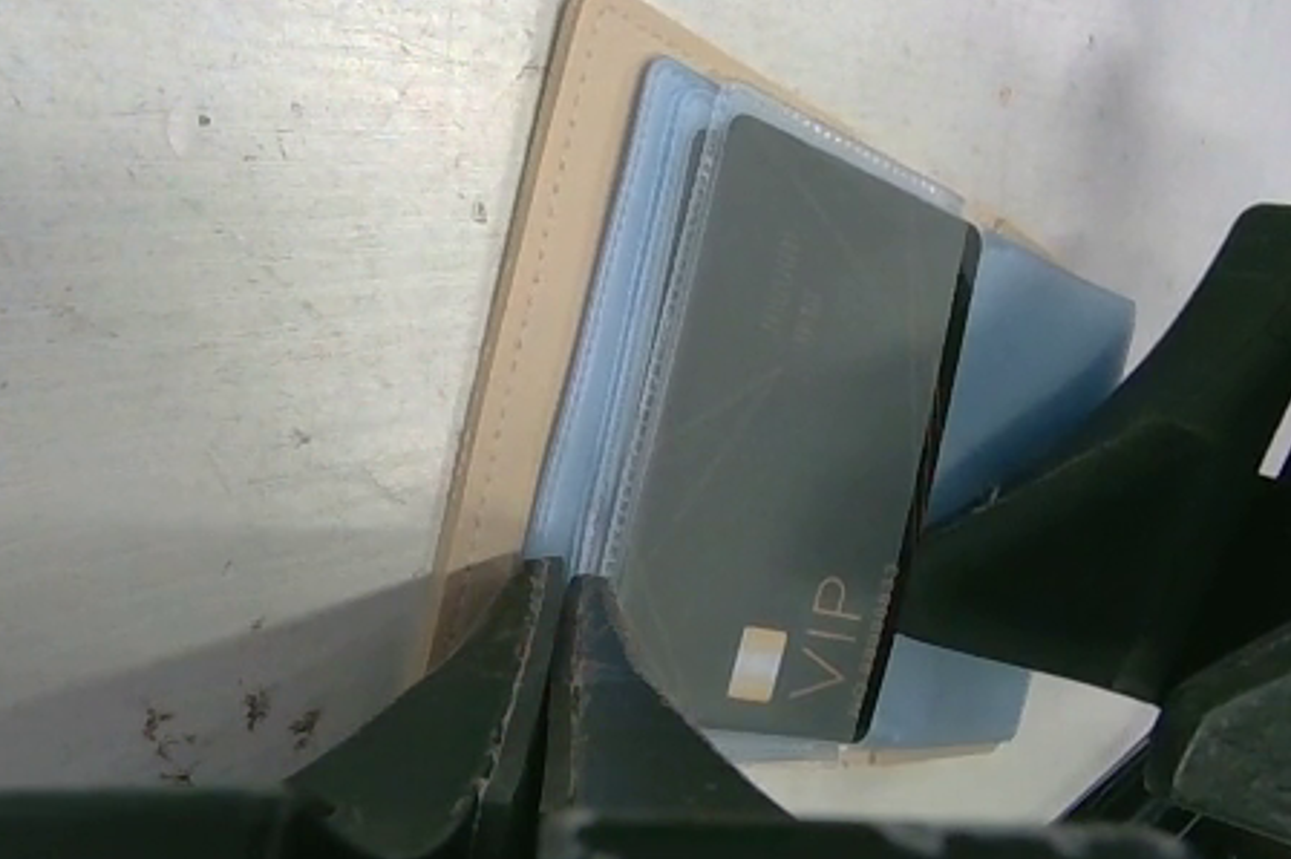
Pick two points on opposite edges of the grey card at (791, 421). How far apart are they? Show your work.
True size ≈ 8.8 cm
Opposite edges: (720, 725), (852, 161)
Size in pixels = √((852 - 720)² + (725 - 161)²) = 579 px
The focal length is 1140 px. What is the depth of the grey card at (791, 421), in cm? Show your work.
Depth = focal length × true size / size in pixels = 1140 × 8.8 / 579 = 17.3 cm
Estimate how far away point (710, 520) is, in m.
0.17
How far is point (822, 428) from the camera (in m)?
0.17
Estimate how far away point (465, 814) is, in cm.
7.2
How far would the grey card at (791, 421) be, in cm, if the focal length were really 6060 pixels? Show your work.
Depth = focal length × true size / size in pixels = 6060 × 8.8 / 579 = 92.1 cm
